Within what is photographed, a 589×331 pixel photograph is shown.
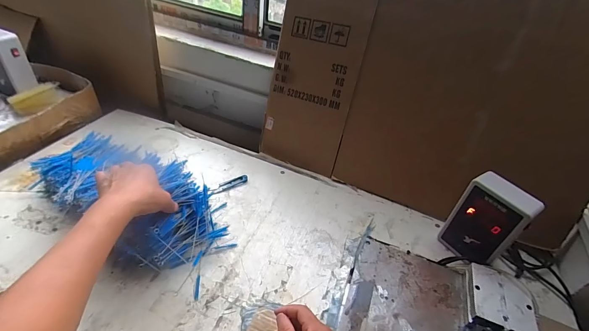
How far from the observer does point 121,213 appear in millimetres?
385

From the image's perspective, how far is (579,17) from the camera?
53.4 cm

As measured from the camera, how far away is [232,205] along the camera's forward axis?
0.69m

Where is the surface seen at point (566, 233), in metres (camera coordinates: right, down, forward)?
(0.589, 0.147, 0.659)

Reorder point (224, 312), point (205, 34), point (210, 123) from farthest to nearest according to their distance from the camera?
point (210, 123), point (205, 34), point (224, 312)

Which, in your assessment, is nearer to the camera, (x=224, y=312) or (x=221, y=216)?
(x=224, y=312)

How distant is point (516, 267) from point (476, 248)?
122mm

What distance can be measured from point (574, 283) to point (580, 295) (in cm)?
3.7

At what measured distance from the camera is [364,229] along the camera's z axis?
2.223ft

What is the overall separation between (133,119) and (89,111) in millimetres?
152

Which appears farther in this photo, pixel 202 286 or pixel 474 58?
pixel 474 58

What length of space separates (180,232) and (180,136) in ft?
1.35

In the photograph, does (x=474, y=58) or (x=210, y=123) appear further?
(x=210, y=123)

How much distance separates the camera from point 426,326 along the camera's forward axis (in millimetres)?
516

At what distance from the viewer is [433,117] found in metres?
0.72

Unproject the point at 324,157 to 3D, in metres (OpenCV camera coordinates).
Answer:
(0.079, -0.020, 0.796)

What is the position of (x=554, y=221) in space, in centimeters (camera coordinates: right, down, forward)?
(59.1, 12.7, 69.1)

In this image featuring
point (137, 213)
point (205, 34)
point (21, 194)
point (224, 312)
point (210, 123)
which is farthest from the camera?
point (210, 123)

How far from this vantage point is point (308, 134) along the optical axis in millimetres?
804

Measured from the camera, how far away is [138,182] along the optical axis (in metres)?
0.44

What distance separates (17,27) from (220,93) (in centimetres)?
81.5

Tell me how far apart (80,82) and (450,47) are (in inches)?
39.78

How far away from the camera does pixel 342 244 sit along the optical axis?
644 millimetres
